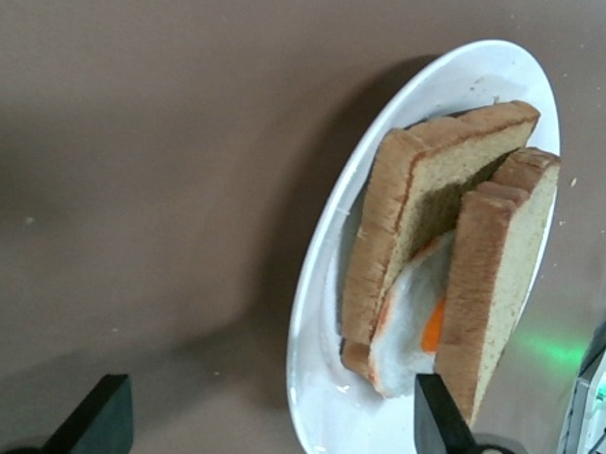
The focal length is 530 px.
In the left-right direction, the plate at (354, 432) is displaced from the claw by 3.3 centimetres right.
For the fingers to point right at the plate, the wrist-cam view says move down.
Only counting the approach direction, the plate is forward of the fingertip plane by 8.1 centimetres.
